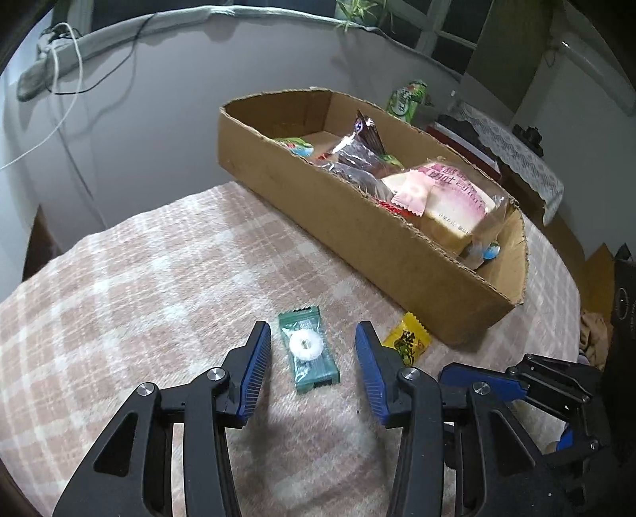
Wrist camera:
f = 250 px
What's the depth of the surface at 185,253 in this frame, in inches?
6 inches
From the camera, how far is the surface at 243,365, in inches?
3 inches
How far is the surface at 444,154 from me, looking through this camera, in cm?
21 centimetres
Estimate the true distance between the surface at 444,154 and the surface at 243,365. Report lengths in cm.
26 centimetres
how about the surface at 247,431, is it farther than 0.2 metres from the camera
Nope
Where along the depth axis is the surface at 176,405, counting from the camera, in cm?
6 centimetres
